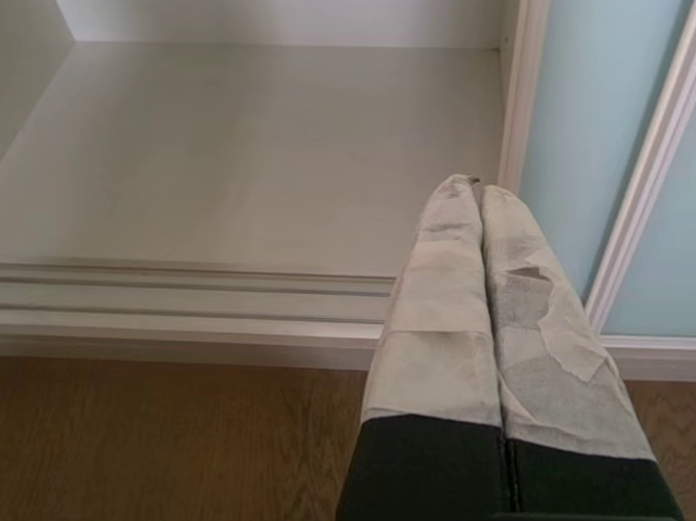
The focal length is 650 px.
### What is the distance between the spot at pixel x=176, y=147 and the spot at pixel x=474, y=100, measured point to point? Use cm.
46.9 centimeters

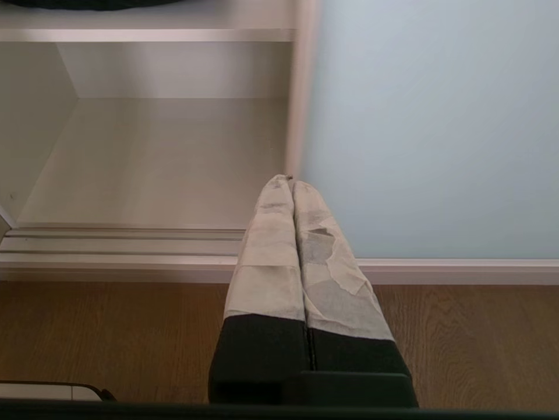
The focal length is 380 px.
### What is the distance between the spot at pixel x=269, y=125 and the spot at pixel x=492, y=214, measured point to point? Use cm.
59.6 centimeters

